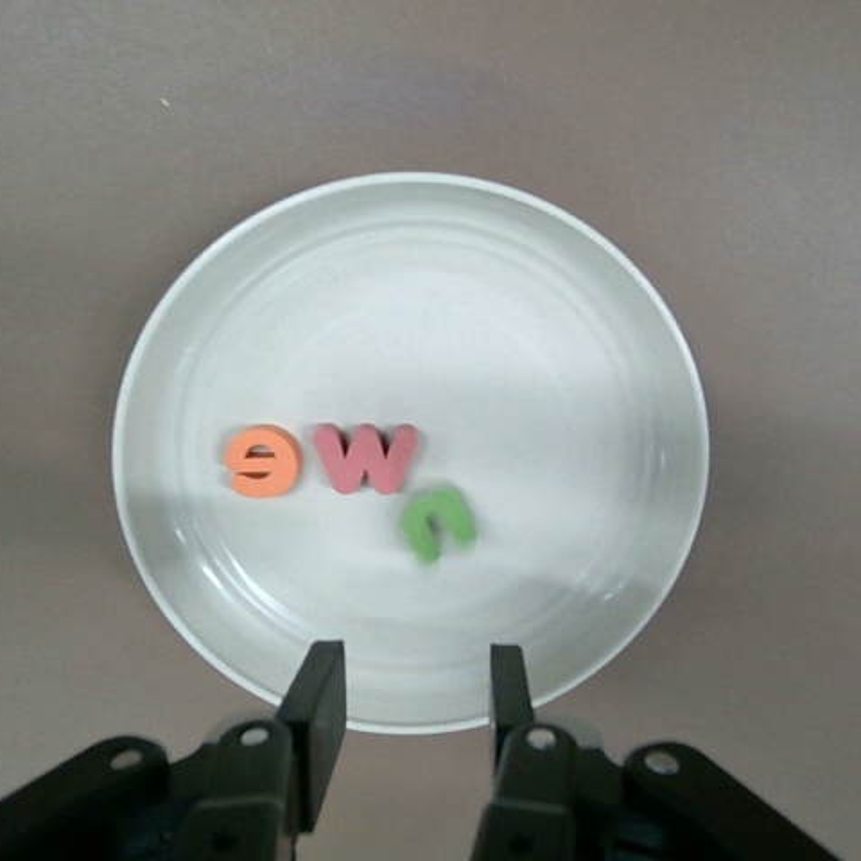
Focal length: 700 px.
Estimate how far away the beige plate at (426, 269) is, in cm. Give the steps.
Physical size ≈ 19.7 cm
Edges: (130, 360), (691, 543)
Apparent size = sqrt((691 - 130)^2 + (543 - 360)^2) = 590 px
Depth = focal length * physical size / apparent size = 700 * 19.7 / 590 = 23.4 cm
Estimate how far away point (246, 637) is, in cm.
25.7
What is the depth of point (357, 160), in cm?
22.7
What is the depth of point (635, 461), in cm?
25.2
